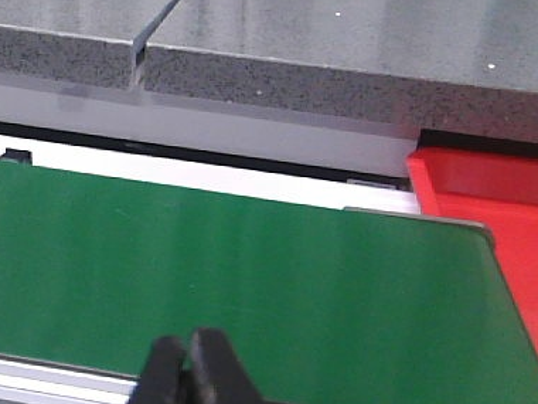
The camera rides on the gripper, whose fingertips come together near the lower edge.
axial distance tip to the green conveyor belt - 16.6 cm
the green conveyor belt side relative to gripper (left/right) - right
